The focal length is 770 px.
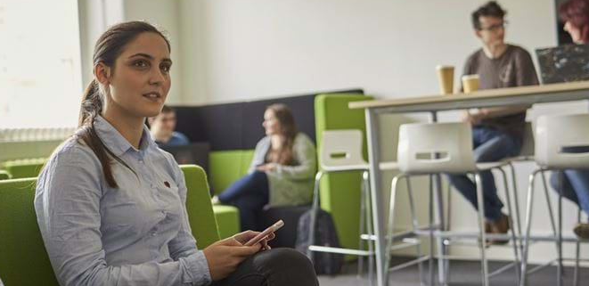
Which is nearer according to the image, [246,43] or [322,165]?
[322,165]

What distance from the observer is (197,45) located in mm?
6323

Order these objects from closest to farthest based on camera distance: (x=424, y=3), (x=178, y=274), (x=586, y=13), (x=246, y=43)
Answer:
1. (x=178, y=274)
2. (x=586, y=13)
3. (x=424, y=3)
4. (x=246, y=43)

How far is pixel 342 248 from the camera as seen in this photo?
495 cm

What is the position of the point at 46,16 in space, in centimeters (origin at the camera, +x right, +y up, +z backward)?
(-177, 91, -554)

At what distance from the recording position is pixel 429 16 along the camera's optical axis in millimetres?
4980

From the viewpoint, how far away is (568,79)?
3.20m

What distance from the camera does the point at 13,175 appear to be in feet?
11.0

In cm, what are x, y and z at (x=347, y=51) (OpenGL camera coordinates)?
(37, 64, -541)

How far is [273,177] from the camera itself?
5044 millimetres

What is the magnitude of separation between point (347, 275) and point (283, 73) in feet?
5.83

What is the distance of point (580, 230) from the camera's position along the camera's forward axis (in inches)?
133

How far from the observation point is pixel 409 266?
4869 millimetres

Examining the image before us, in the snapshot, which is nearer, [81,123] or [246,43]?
[81,123]

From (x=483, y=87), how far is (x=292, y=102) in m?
1.52

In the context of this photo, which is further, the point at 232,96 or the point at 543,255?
the point at 232,96

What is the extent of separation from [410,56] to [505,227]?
1419mm

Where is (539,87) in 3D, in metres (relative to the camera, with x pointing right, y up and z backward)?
(0.94, 0.21, -2.97)

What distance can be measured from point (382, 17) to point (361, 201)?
4.15 feet

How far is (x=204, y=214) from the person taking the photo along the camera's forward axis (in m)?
2.06

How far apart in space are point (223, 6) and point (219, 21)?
0.40 feet

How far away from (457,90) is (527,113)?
1.42 feet

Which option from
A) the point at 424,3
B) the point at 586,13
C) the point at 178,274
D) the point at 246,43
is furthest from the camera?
the point at 246,43
